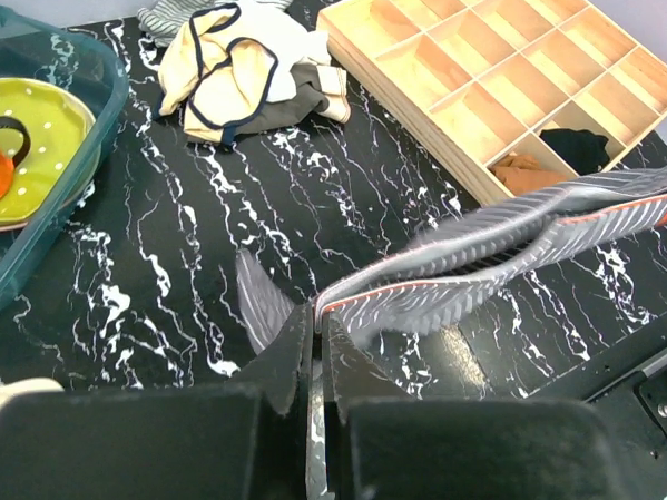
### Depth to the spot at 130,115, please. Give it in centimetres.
The depth is 56.1 centimetres.

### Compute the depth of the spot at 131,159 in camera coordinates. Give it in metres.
Roughly 0.535 metres from the viewpoint.

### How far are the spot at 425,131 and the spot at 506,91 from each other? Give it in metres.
Looks like 0.193 metres.

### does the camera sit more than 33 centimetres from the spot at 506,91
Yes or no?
Yes

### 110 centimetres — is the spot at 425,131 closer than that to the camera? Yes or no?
Yes

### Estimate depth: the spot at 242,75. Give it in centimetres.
Estimated at 58.5 centimetres.

